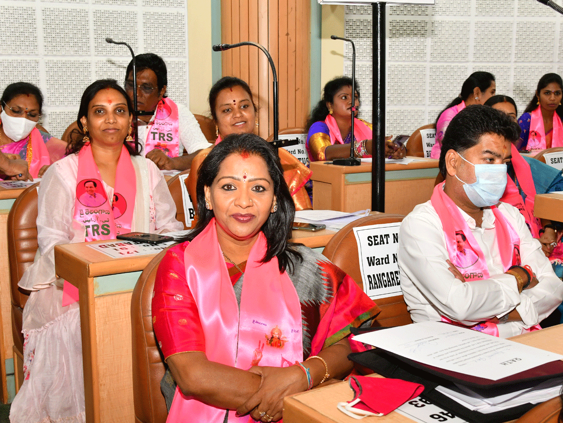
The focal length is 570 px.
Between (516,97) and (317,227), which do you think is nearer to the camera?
(317,227)

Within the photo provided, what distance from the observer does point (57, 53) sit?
498 cm

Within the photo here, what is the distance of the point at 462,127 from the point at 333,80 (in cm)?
310

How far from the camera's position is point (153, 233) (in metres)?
2.57

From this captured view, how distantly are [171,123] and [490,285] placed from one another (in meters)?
3.19

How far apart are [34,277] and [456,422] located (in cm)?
185

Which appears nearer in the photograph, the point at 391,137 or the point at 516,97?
the point at 391,137

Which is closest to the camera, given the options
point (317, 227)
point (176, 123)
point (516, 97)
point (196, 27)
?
point (317, 227)

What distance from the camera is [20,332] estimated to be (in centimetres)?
248

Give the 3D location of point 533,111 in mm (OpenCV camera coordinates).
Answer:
(2535, -1004, 5773)

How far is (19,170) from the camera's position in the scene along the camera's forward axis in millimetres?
3375

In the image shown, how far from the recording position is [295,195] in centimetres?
311

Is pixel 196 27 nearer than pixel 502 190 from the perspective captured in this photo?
No

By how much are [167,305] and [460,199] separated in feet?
3.54

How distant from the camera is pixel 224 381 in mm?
1326

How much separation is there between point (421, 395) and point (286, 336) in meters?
0.52

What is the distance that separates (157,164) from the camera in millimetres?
3871

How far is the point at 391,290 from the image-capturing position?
1914 millimetres

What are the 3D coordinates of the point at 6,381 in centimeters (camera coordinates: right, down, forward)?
(-129, 80, 269)

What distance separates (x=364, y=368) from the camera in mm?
1685

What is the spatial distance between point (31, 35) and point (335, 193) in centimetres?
305

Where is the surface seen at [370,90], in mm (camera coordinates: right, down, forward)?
(944, -1288, 6086)

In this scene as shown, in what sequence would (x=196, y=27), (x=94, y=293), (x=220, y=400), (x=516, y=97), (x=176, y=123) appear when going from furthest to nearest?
(x=516, y=97), (x=196, y=27), (x=176, y=123), (x=94, y=293), (x=220, y=400)
